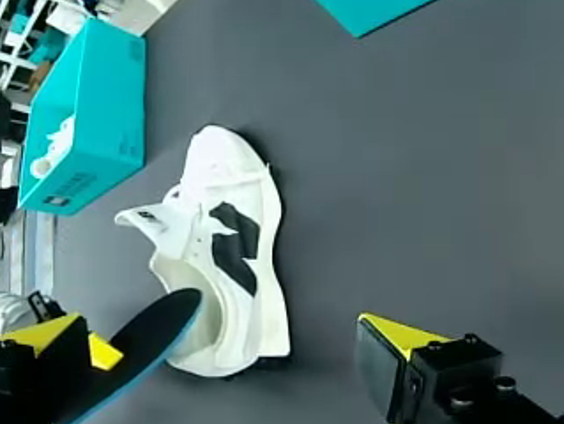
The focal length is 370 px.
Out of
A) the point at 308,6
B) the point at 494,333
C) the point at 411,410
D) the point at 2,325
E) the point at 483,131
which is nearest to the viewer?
the point at 411,410

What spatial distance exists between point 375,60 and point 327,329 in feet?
0.910

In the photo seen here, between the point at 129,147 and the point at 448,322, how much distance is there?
0.547 metres

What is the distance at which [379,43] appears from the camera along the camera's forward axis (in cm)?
35.7

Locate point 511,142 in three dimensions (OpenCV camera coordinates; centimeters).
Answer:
(19.8, -5.4, 26.9)

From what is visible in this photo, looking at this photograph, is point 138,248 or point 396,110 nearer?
point 396,110

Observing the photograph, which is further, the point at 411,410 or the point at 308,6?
the point at 308,6

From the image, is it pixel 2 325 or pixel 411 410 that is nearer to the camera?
pixel 411 410

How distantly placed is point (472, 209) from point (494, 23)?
176mm

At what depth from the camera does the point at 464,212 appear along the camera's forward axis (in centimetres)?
29.3

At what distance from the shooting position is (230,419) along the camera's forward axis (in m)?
0.418

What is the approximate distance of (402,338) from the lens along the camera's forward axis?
92mm

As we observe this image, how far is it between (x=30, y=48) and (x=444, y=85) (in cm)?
433.7

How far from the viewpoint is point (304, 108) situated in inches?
16.18

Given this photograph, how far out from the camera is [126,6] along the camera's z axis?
270.5 cm

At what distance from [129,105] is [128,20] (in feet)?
8.607

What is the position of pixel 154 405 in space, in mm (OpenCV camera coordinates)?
(-191, 316, 515)

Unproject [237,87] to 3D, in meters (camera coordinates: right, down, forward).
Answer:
(-0.058, -0.170, 0.485)

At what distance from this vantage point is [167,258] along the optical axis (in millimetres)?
368

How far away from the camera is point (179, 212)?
35.9 cm

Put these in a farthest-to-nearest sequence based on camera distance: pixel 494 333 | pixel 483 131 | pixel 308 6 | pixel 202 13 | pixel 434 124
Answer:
1. pixel 202 13
2. pixel 308 6
3. pixel 434 124
4. pixel 483 131
5. pixel 494 333

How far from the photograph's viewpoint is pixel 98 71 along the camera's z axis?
0.569 m
